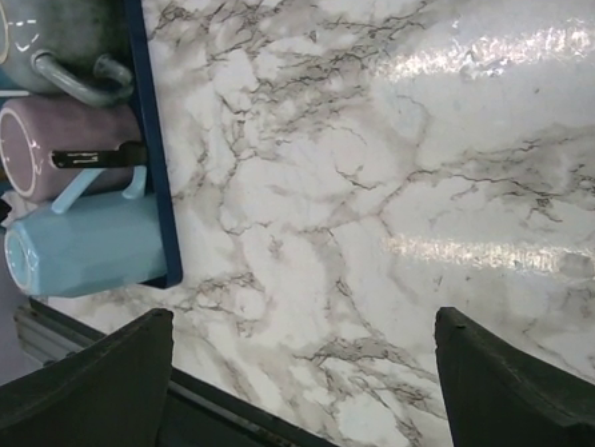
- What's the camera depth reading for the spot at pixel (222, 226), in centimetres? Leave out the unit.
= 40.6
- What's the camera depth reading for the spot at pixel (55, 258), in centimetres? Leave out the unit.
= 39.0
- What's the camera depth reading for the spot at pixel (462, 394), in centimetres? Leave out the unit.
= 11.4
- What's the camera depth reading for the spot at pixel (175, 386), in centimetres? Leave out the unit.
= 52.1
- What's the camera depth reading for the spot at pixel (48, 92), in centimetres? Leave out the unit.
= 42.2
